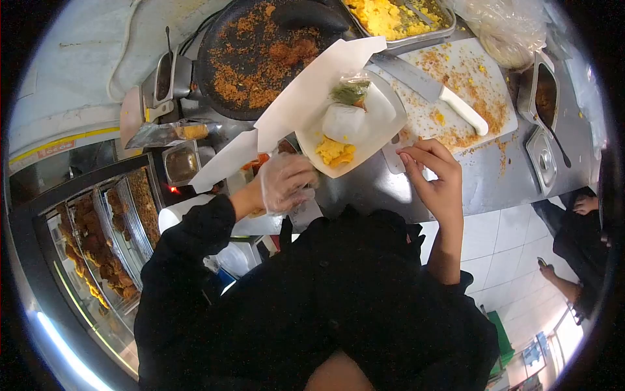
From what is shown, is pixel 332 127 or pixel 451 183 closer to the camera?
pixel 451 183

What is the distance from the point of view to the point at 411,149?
23.0 centimetres

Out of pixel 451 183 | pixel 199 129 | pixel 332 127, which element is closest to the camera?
pixel 451 183

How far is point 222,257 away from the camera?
2.032ft

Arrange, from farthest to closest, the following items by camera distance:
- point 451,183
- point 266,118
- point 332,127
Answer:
point 332,127 → point 266,118 → point 451,183

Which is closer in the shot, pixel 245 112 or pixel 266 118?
pixel 266 118

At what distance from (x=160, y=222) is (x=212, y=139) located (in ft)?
0.96

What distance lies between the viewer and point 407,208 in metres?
0.42

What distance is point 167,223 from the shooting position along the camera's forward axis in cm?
40.0

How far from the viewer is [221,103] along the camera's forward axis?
388 millimetres

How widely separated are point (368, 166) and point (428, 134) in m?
0.15

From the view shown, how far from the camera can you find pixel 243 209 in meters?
0.34

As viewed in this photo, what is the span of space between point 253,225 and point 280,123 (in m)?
0.47

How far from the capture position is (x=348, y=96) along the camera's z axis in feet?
1.08

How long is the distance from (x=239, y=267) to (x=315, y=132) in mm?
493

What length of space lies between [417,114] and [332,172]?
215 mm

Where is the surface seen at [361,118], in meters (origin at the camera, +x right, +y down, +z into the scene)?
(0.094, -0.141, 0.343)

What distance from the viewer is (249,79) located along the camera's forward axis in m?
0.38

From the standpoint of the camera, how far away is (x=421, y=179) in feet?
0.74

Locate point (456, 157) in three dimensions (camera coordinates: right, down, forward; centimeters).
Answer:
(31.5, -8.1, 34.0)

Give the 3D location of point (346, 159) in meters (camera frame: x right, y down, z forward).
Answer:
(0.072, -0.071, 0.396)

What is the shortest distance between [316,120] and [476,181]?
0.39m
